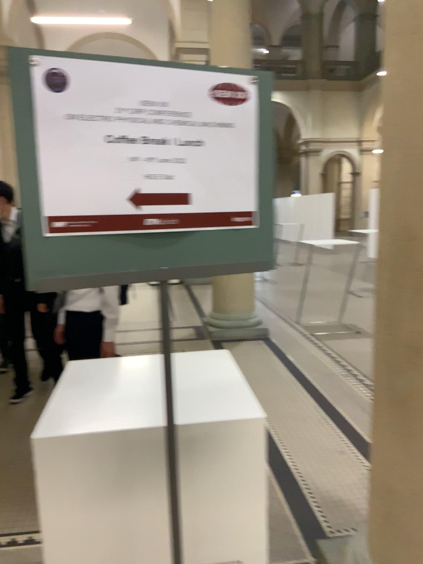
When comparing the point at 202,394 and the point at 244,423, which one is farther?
the point at 202,394

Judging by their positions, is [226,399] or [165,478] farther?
[226,399]

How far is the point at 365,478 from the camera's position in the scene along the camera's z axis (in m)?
2.54

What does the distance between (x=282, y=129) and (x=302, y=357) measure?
4121 mm

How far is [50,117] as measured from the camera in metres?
0.80

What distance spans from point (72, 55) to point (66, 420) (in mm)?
905

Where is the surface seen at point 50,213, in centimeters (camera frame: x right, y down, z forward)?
(-27, -11, 81)

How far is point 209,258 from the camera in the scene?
0.94 meters

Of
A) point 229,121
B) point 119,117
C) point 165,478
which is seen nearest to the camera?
point 119,117

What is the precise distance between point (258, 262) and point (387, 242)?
0.68 meters

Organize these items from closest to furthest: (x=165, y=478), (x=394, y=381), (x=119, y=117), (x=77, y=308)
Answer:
(x=119, y=117)
(x=165, y=478)
(x=394, y=381)
(x=77, y=308)

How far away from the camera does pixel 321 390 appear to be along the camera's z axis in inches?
155

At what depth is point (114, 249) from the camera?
884 mm

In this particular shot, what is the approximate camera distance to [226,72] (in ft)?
3.08

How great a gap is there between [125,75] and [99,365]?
109cm

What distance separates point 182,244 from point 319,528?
73.6 inches

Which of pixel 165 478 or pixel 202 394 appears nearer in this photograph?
pixel 165 478

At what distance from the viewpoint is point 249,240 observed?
3.14 ft

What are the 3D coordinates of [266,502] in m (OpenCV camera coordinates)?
(0.15, 0.60, 1.25)

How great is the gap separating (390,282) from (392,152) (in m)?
0.39

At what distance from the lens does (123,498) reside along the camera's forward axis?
4.02ft

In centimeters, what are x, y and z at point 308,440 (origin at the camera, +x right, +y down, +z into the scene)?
(64, 107, 309)

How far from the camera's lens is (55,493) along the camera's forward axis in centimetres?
120
